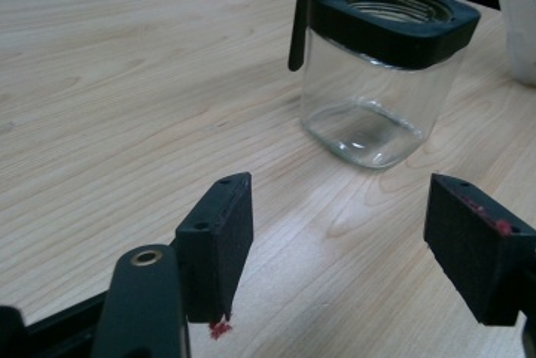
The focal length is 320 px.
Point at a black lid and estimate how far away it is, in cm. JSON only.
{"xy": [410, 33], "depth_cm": 13.5}
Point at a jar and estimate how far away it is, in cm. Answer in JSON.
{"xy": [386, 45], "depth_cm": 14.0}
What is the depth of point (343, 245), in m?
0.155
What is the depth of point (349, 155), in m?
0.190
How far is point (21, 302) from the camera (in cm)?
12.3
